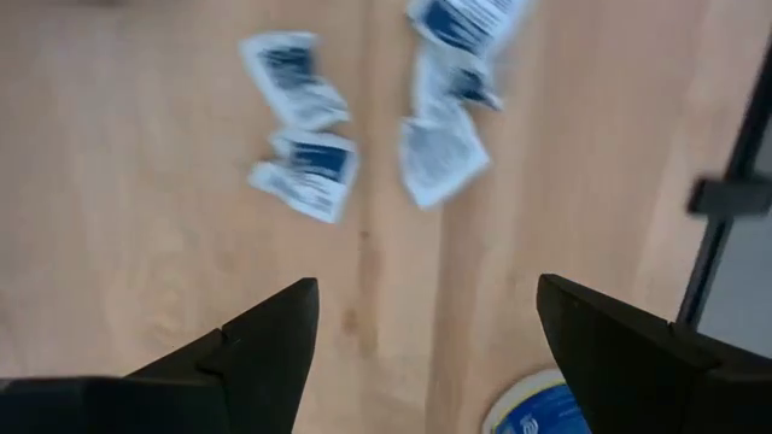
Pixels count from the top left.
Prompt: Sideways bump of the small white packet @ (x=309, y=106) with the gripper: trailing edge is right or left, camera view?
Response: right

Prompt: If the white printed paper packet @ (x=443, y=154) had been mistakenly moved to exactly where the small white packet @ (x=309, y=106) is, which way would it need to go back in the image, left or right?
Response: right

